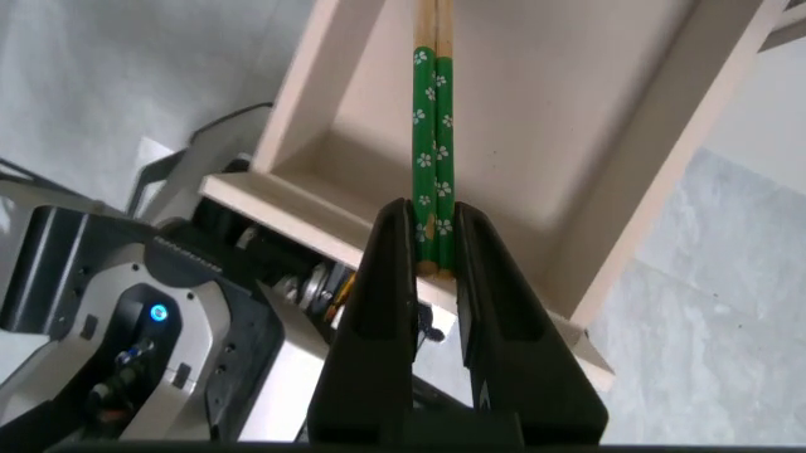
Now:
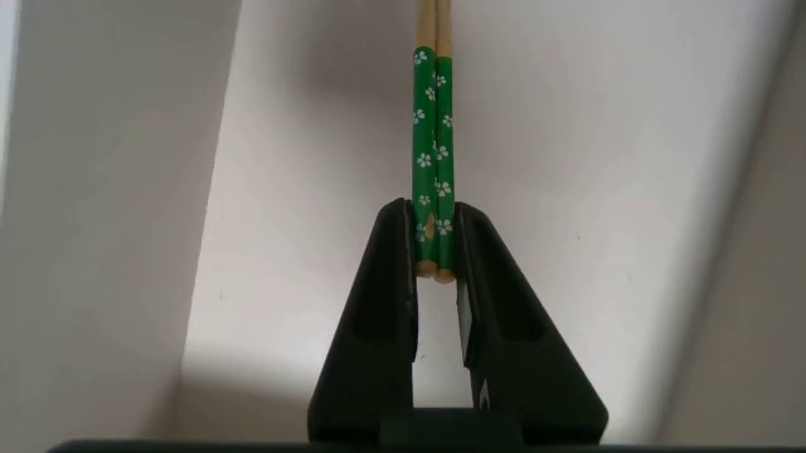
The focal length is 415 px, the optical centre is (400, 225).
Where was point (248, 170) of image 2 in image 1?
[390, 27]
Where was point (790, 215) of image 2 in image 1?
[646, 99]
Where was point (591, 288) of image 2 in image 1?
[545, 128]
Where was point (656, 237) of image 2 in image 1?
[586, 107]
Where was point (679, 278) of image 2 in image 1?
[593, 133]
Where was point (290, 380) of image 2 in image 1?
[380, 143]
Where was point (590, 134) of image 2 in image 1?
[562, 43]
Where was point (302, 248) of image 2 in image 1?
[405, 73]
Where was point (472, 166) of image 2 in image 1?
[498, 48]
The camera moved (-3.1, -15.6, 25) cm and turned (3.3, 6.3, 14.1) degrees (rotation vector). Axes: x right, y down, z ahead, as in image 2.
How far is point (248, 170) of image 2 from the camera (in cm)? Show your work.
Match in image 1: (390, 27)
Lens distortion: small
With the camera's turn undone = (390, 27) rotated by (-3.3, -6.3, -14.1) degrees = (301, 66)
Shift in y = 66 - 170 = -104 px
Pixels from centre = 66 - 225 = -159 px
Depth = (focal length · move down - pixels from centre · move ahead) / shift = (415 · (-15.6) - (-159) · 25) / (-104) = (-6474 - (-3975)) / (-104) = -2499 / (-104) = 24.0 cm
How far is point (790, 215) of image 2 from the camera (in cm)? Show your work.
Match in image 1: (646, 99)
Lens distortion: small
With the camera's turn undone = (646, 99) rotated by (-3.3, -6.3, -14.1) degrees = (553, 84)
Shift in x = 553 - 790 = -237 px
Pixels from centre = 553 - 400 = 153 px
Depth = (focal length · move right - pixels from centre · move ahead) / shift = (415 · (-3.1) - 153 · 25) / (-237) = (-1286.5 - 3825) / (-237) = -5111.5 / (-237) = 21.6 cm
